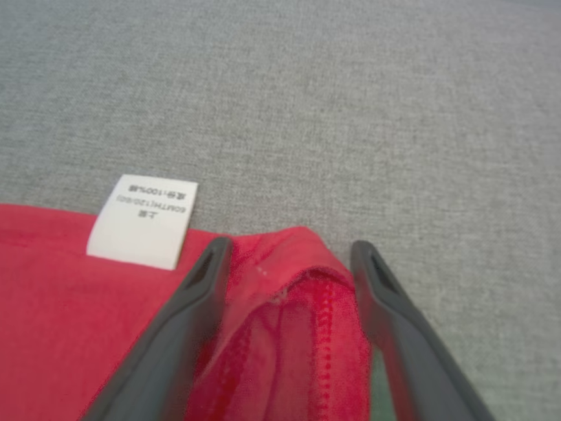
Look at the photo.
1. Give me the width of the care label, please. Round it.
1 in.
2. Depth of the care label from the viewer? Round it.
4 in.
